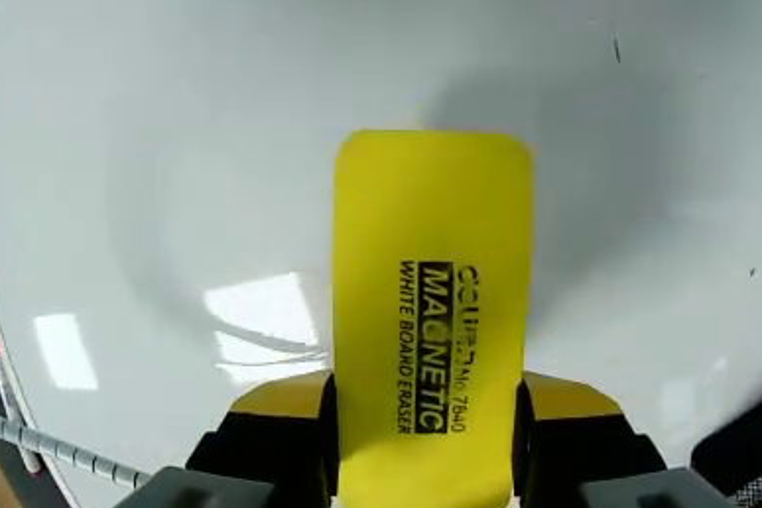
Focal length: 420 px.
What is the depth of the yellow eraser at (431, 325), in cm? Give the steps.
Actual size ≈ 4.4 cm
Edge pixels: (333, 325), (524, 325)
Size in the image = 524 - 333 = 191 px
Depth = focal length * actual size / size in the image = 420 * 4.4 / 191 = 9.7 cm
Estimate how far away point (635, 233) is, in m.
0.179
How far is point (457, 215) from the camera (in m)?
0.092
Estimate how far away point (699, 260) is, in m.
0.180
